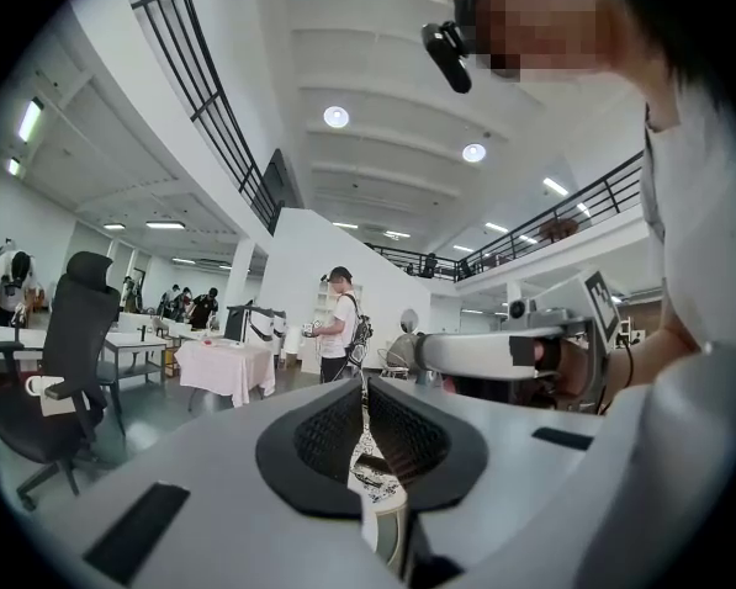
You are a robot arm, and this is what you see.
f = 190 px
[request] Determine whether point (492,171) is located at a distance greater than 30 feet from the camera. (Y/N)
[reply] N
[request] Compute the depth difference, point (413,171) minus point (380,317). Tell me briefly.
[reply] Roughly 2.9 feet farther from the camera.
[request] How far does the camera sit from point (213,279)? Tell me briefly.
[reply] Looks like 16.2 feet.
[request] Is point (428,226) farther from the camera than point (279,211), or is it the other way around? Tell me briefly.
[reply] Point (428,226) lies farther out.
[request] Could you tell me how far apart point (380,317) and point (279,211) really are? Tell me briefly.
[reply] Just about 11.6 feet.
